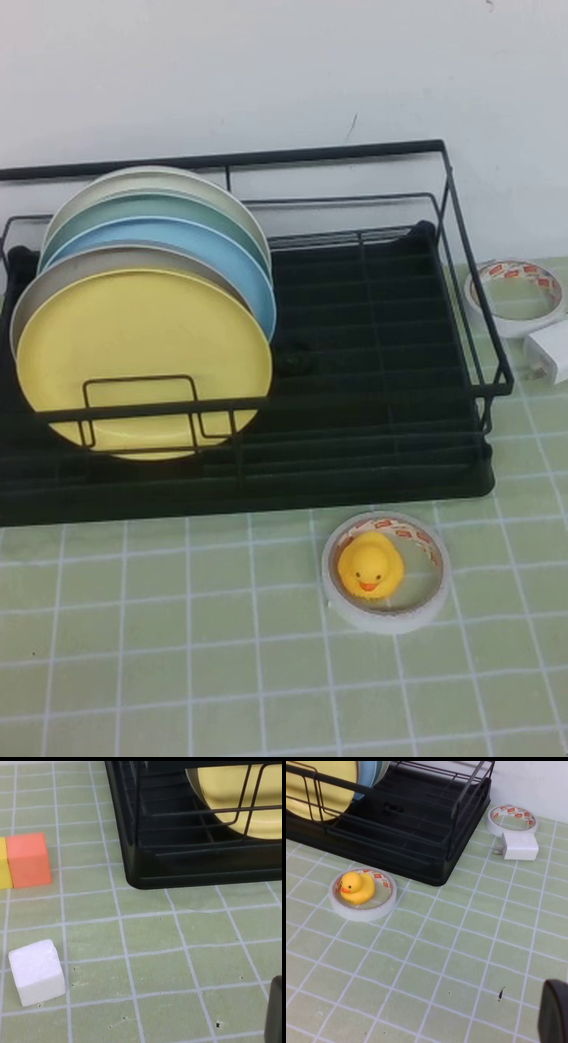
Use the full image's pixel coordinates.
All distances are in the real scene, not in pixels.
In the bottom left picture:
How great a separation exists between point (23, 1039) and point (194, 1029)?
0.126 m

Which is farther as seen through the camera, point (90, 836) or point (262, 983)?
point (90, 836)

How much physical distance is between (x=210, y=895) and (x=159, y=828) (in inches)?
3.94

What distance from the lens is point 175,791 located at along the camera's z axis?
59.2 cm

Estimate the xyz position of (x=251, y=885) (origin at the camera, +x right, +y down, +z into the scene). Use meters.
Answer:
(0.113, -0.016, 0.472)

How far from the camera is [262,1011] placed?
356mm

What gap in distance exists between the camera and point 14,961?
0.355 meters

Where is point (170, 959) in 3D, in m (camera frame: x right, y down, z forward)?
(0.025, 0.049, 0.394)

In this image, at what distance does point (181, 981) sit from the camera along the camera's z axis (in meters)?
0.376

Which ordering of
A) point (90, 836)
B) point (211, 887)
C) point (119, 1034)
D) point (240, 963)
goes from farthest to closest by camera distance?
point (90, 836) → point (211, 887) → point (240, 963) → point (119, 1034)

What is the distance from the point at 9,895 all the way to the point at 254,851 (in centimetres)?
25.1

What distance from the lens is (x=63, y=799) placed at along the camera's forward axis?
0.608 meters

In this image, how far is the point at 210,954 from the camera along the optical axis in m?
0.399

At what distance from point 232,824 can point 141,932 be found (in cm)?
16.3

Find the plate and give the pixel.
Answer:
(280, 766)

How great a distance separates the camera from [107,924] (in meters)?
0.425

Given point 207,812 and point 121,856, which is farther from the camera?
point 121,856

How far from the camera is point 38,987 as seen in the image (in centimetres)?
34.7
